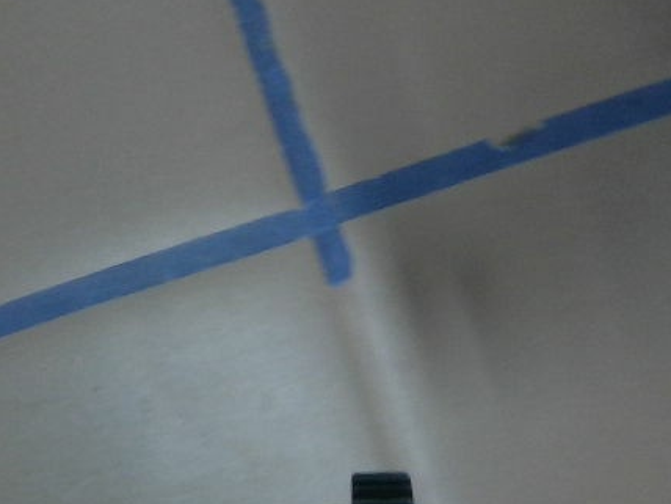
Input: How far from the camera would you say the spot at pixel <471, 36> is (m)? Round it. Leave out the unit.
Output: 0.22
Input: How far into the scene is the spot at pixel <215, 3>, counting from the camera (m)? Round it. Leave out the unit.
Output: 0.22
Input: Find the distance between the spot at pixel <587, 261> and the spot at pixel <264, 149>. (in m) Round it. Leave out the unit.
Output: 0.10
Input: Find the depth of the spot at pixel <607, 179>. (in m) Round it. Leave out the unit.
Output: 0.22
